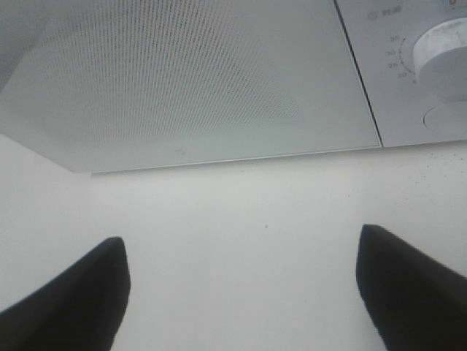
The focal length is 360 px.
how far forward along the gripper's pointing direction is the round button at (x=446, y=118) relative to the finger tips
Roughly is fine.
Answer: 0.11 meters
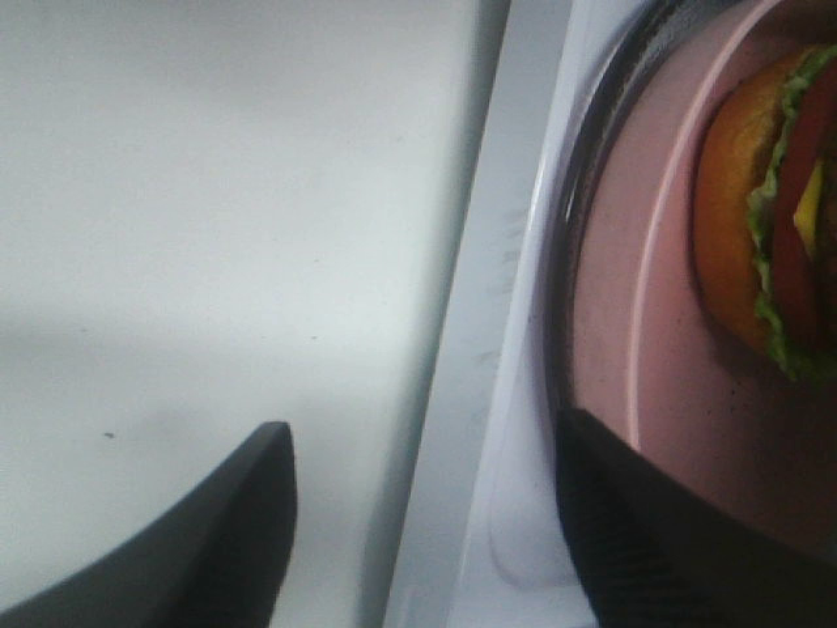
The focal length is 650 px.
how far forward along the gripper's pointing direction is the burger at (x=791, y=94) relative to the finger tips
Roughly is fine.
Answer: 0.12 meters
